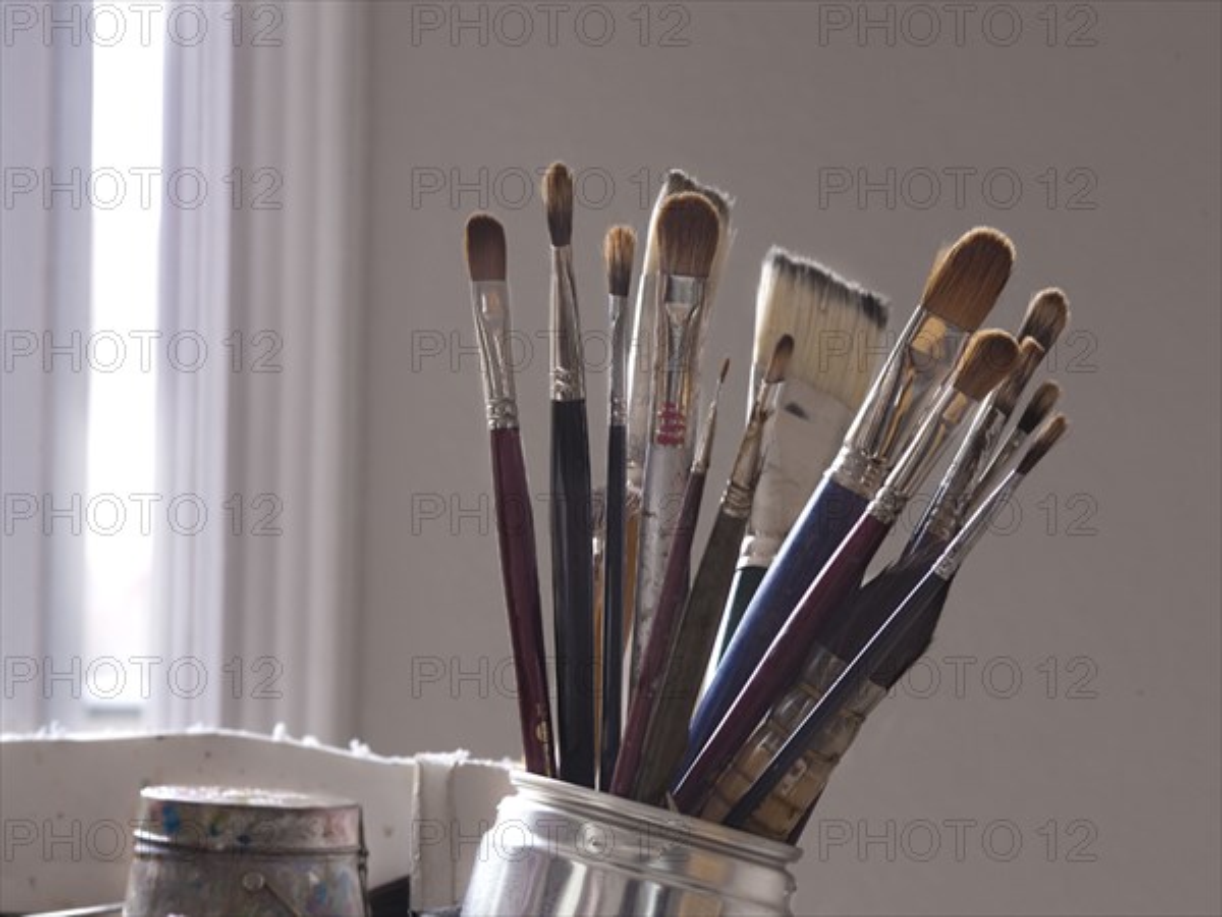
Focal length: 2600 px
So how far away from us is the dark blue brush handle at (x=776, y=600) in this picture? Answer in cm. Roughly is fine. Number only.
=> 79
what depth is the jar rim at (x=652, y=818) at
Answer in cm. Roughly is fine. Number only.
=> 74
Does the gap between the lens and the jar lid at (x=247, y=820) exceed 150cm? Yes or no?
=> No
How far away does the red-banded brush handle at (x=524, y=598) sit from the point where this was shot? Answer in cm. Roughly is fine. Number only.
=> 78
Where along the depth axis is point (x=701, y=740), counting from the camera? Answer in cm. Roughly is fine. Number only.
=> 78
Not the pixel distance, the real one: how far is the red-banded brush handle at (x=524, y=598) from the paintbrush at (x=569, y=506)? Answer in cm. Roughly is fine. Number only.
=> 3
